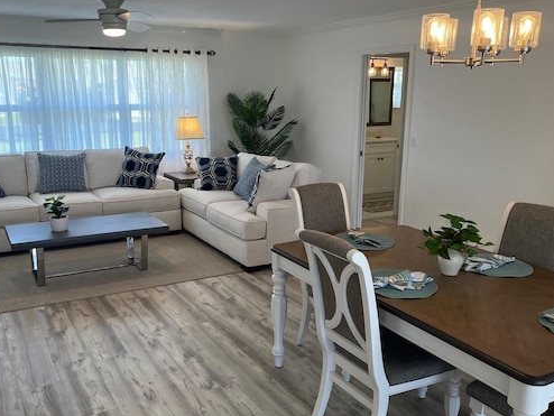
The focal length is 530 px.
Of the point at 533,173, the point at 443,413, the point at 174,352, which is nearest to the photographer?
the point at 443,413

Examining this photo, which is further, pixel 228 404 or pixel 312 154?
pixel 312 154

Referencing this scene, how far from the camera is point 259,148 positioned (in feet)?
23.8

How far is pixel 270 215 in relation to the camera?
190 inches

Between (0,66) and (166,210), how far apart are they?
2418mm

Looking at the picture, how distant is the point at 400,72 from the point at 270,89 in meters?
1.94

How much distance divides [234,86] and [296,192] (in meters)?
4.42

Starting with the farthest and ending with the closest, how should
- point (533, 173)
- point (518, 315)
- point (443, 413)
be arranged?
point (533, 173)
point (443, 413)
point (518, 315)

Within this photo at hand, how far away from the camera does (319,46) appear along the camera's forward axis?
682cm

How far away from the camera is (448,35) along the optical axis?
8.25 feet

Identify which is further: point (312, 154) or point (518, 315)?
point (312, 154)

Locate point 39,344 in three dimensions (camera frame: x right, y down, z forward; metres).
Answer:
(-1.55, 0.89, 3.40)

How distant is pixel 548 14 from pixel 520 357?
352cm

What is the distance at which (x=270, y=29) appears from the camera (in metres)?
6.84

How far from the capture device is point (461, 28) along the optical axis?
5028mm

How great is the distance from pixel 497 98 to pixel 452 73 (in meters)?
0.56

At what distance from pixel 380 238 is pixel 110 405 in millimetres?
1734

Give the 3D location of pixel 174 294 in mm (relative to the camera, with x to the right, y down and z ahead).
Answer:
(-843, 708, 4309)

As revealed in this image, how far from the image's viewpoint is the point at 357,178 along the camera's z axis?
21.1ft

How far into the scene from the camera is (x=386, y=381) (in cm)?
222

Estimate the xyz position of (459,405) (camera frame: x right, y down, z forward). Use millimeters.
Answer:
(853, 926, 2510)

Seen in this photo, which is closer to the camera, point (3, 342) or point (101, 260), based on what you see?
point (3, 342)

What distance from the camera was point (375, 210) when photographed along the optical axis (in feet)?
24.4
